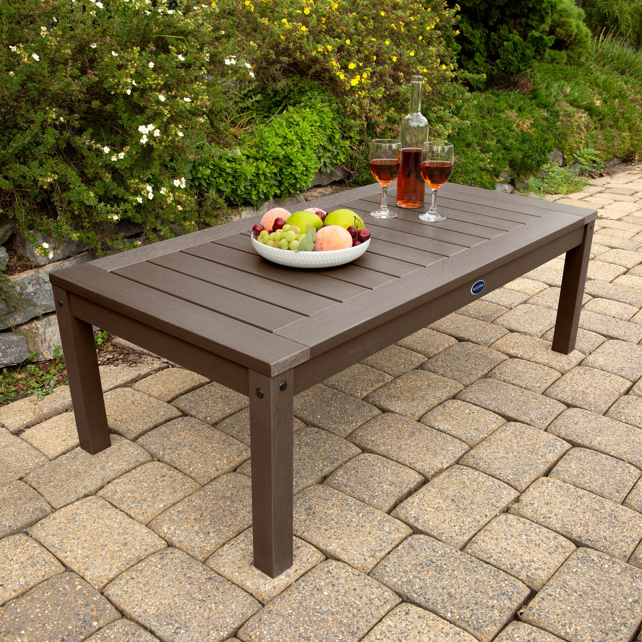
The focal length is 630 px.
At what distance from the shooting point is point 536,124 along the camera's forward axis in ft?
18.6

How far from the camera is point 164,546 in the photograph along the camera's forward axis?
1.86m

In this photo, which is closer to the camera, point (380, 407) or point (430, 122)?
point (380, 407)

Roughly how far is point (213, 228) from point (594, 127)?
5.15 metres

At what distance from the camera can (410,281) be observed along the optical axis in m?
1.92

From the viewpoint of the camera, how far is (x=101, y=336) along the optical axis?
3029mm

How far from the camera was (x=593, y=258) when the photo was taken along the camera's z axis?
4.04 meters

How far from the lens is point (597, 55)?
25.8ft

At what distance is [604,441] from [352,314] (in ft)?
4.02

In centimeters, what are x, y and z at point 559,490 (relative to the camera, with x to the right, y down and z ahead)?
(78, 55, 208)

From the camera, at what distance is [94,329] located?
3.14 meters

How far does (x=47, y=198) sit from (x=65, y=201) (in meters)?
0.17

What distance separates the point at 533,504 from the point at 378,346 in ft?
2.47

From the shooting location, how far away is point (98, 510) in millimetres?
1992

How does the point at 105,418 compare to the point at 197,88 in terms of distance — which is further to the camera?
the point at 197,88

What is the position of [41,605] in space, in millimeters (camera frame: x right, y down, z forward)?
(-731, 743, 1660)

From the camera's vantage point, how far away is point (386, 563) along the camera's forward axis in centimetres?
179

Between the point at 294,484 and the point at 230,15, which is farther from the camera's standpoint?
the point at 230,15

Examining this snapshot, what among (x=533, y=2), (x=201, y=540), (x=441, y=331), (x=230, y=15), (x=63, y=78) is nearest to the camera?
(x=201, y=540)

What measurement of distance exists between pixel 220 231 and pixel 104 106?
3.43 ft

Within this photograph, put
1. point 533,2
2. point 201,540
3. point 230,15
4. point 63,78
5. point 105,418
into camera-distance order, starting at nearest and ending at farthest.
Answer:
point 201,540 < point 105,418 < point 63,78 < point 230,15 < point 533,2

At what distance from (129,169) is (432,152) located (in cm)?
151

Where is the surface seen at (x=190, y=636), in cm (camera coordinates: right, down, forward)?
(-32, 78, 157)
